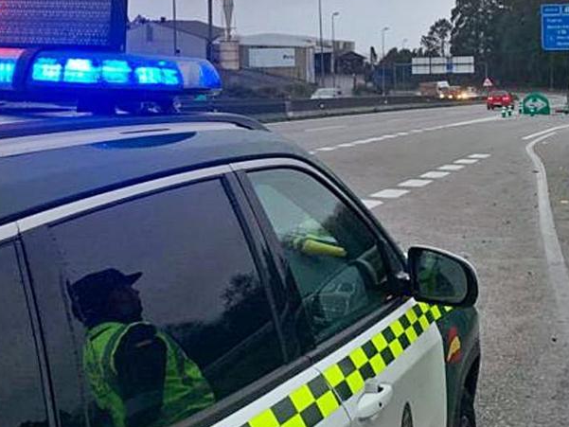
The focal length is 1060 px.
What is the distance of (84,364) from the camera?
1689 millimetres

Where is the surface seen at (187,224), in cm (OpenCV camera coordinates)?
(-19, 2, 213)

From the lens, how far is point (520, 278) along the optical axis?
31.6 feet

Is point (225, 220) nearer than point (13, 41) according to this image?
Yes

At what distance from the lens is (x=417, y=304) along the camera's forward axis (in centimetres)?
322

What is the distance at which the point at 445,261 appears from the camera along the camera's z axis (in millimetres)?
3124

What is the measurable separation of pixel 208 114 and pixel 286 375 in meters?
0.77

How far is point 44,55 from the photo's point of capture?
256 centimetres

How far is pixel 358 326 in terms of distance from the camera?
2.81 metres

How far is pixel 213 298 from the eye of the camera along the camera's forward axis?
2.15 m

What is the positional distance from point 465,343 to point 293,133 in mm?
29136

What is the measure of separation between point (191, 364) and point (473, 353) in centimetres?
200

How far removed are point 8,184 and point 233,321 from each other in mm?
667

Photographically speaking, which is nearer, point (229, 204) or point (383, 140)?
point (229, 204)

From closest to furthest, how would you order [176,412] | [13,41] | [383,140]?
[176,412] < [13,41] < [383,140]

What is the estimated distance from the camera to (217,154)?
235 centimetres

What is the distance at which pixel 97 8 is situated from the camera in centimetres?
288

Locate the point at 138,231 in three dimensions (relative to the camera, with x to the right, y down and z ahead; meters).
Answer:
(-0.27, 0.03, 1.97)

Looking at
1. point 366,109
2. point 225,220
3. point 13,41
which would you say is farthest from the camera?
point 366,109

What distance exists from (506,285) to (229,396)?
7.53m

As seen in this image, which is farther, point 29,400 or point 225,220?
point 225,220

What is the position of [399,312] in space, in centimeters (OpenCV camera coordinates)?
(33, 29, 308)

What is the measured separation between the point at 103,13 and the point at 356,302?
1.04m
